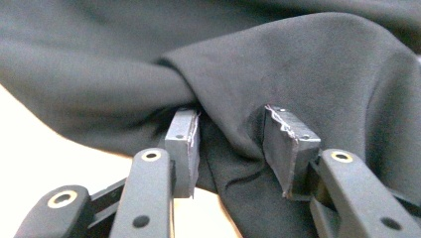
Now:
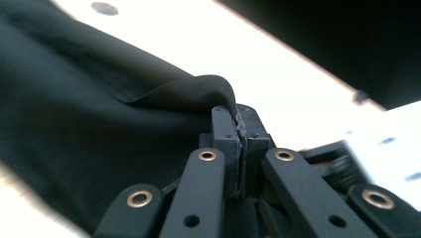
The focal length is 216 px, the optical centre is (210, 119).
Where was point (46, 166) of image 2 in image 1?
out of view
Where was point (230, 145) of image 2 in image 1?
moved
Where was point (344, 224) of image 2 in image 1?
on the gripper
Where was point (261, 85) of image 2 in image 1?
out of view
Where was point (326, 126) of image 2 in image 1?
out of view
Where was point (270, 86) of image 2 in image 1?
out of view
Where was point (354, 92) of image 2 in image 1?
out of view
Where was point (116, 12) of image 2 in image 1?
out of view
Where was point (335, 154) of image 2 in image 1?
moved
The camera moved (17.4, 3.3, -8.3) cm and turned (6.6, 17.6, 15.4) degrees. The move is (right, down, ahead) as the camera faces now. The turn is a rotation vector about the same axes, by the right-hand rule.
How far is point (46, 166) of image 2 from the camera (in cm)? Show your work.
Same point in image 1: out of view, so can't triangulate
Depth: about 18.0 cm
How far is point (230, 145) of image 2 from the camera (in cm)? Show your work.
Same point in image 1: it moved, so can't triangulate
Depth: about 8.9 cm
